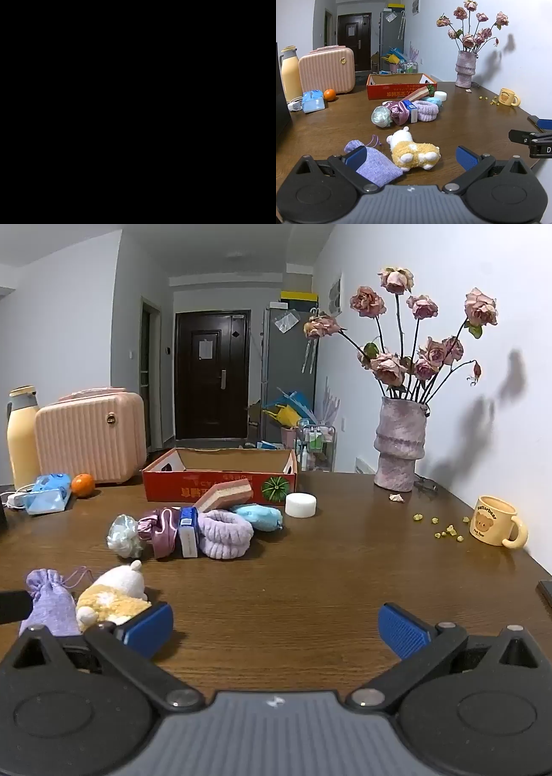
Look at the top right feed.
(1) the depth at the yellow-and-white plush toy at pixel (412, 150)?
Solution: 273 millimetres
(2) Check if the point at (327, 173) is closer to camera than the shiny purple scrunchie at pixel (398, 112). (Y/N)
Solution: Y
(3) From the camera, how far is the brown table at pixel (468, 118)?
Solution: 511 millimetres
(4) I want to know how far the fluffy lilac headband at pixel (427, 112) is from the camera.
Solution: 459 millimetres
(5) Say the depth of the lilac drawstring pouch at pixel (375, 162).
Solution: 252 millimetres
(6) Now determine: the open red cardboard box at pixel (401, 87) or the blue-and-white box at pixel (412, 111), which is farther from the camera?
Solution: the open red cardboard box
